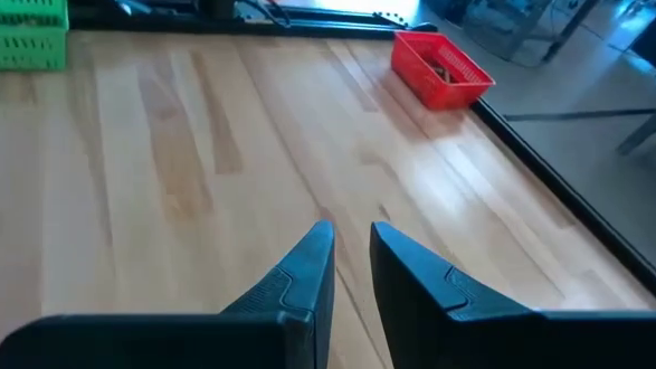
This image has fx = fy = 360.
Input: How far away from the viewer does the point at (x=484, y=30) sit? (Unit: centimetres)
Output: 340.0 cm
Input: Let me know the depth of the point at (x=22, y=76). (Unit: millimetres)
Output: 388 mm
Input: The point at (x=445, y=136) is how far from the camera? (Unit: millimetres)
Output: 532 mm
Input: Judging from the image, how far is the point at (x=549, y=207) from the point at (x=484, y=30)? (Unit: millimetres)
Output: 3471 mm
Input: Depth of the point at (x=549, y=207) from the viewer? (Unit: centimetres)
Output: 48.5 cm
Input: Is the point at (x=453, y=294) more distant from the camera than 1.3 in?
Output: Yes
